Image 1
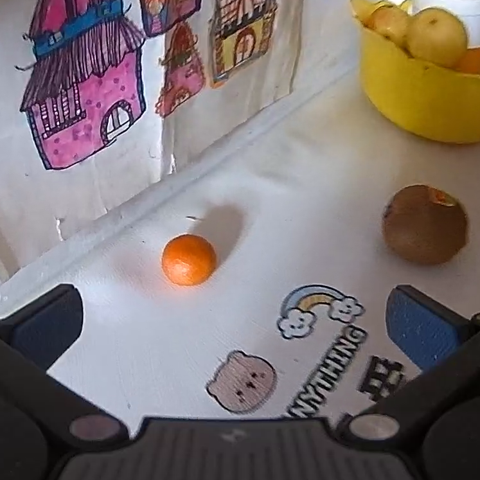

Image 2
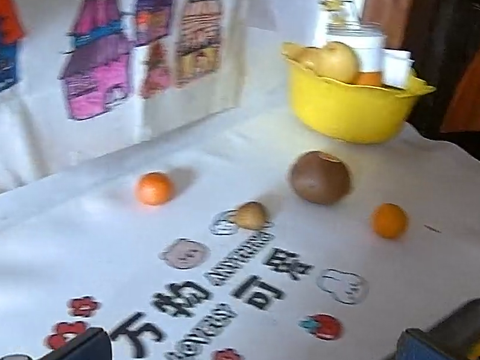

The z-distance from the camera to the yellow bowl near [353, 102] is 54 centimetres.
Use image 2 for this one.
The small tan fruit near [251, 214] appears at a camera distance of 40 centimetres.
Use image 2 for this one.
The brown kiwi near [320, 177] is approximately 7 centimetres in width.
